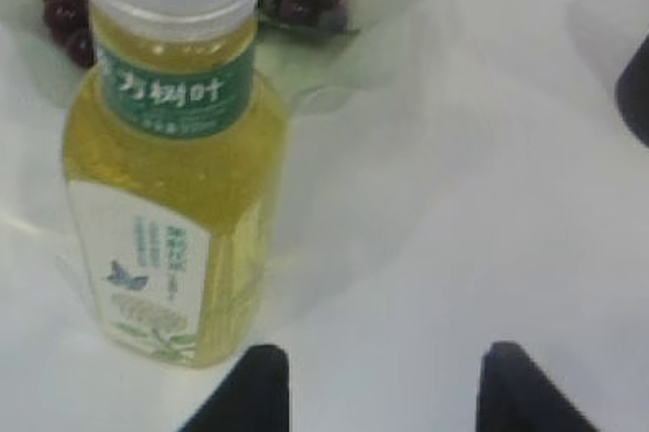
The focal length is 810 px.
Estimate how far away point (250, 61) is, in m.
0.216
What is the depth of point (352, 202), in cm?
39.1
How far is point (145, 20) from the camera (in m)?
0.184
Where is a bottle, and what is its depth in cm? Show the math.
Position in the image: (174, 140)
Endpoints: (71, 107), (285, 124)
Span in the image = √((285 − 71)² + (124 − 107)²) = 215 px
Physical span ≈ 6.2 cm
Distance = focal length × physical span / span in the image = 810 × 6.2 / 215 = 23.4 cm
